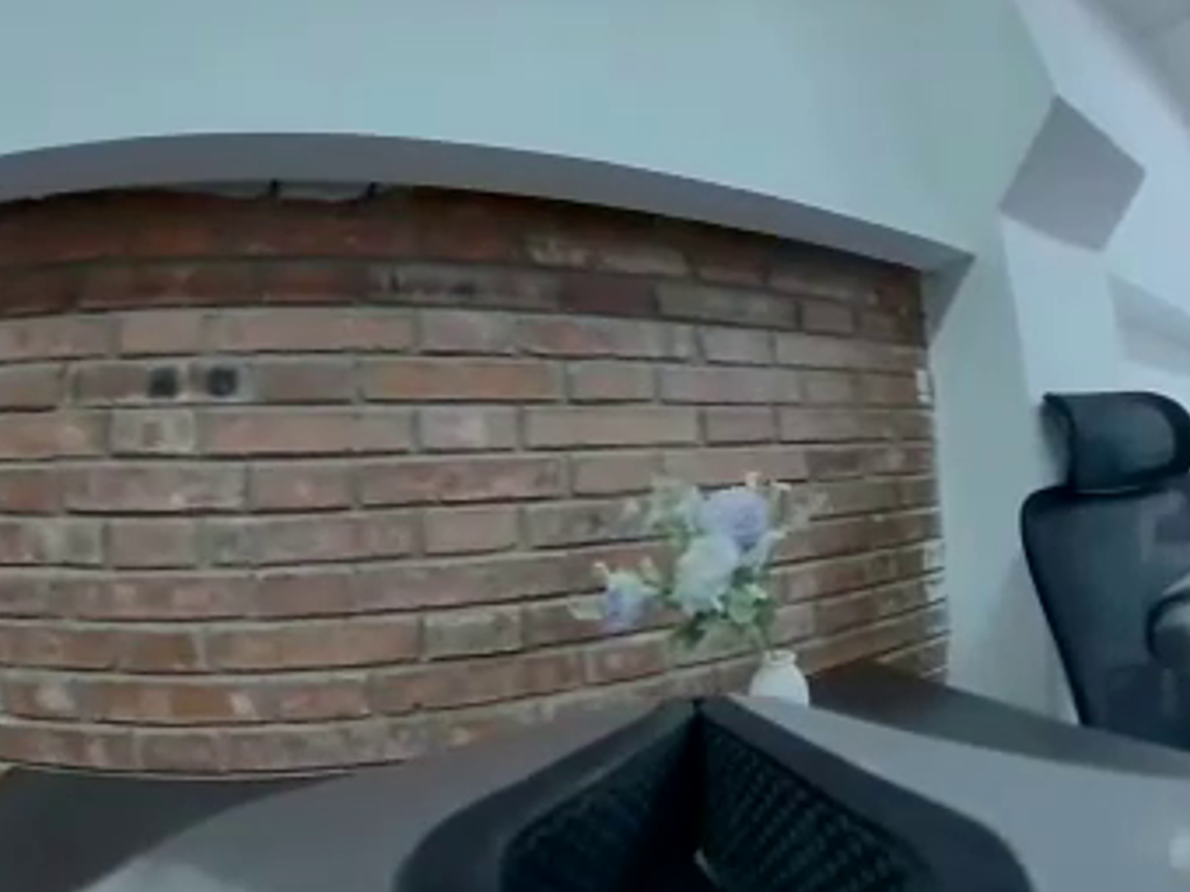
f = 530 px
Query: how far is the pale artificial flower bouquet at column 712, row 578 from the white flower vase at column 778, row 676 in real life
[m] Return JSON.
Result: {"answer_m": 0.152}
